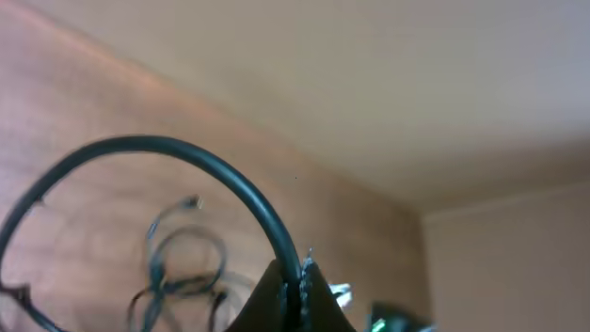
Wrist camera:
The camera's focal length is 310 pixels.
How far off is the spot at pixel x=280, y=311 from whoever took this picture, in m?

0.064 metres

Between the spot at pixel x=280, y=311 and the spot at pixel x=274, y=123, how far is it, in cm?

61.1 centimetres

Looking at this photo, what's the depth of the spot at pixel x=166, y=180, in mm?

516 millimetres

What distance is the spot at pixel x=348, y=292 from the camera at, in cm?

70.7 centimetres

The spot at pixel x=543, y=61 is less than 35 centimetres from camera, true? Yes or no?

no

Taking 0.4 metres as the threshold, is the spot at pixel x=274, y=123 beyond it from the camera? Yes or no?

yes

